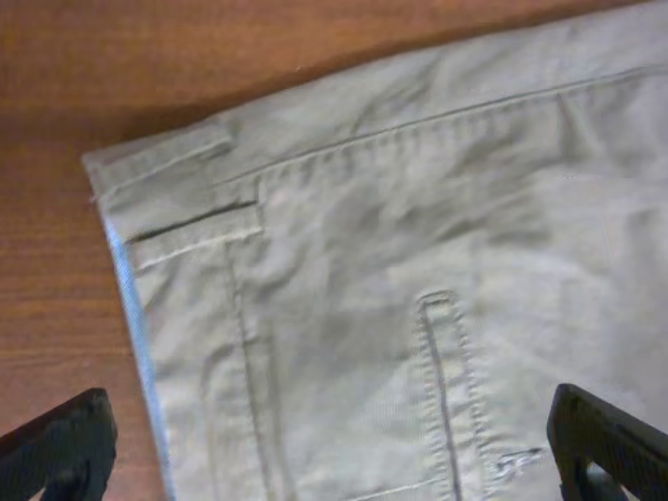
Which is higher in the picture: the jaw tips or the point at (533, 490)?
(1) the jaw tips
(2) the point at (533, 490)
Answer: 1
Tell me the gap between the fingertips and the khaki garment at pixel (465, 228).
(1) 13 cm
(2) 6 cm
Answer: 1
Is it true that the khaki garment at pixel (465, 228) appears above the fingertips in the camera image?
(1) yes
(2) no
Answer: 1
